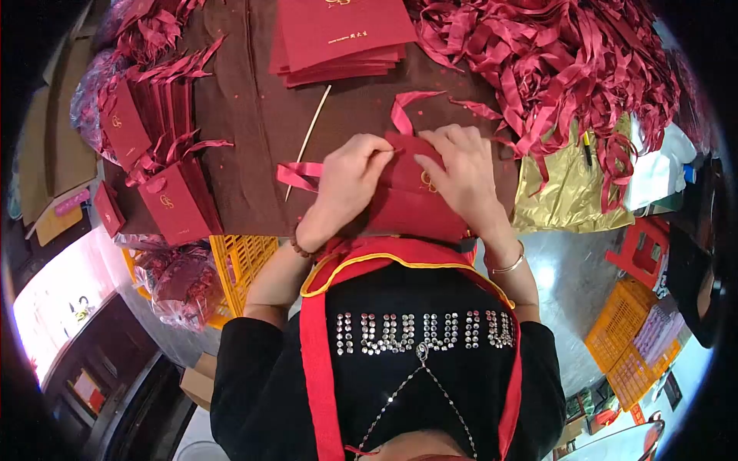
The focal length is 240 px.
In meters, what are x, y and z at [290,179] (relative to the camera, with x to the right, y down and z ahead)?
(-0.105, -0.072, 0.295)

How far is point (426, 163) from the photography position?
270 millimetres

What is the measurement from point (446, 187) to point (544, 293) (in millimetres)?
1381

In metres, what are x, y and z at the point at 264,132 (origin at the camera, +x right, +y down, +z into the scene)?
(-0.154, -0.148, 0.301)

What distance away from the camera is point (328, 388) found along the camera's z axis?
14.0 centimetres

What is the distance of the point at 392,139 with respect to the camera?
288mm

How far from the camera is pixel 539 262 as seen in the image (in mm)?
999

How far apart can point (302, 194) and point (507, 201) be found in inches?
12.42

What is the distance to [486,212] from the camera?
234mm

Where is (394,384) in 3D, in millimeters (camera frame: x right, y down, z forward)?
(19, 117, 156)

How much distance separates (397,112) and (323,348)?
278 millimetres

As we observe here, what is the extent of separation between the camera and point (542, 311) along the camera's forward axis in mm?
1170

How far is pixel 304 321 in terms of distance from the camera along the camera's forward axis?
178 millimetres

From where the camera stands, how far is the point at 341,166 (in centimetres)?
24.2

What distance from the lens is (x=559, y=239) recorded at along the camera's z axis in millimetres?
925
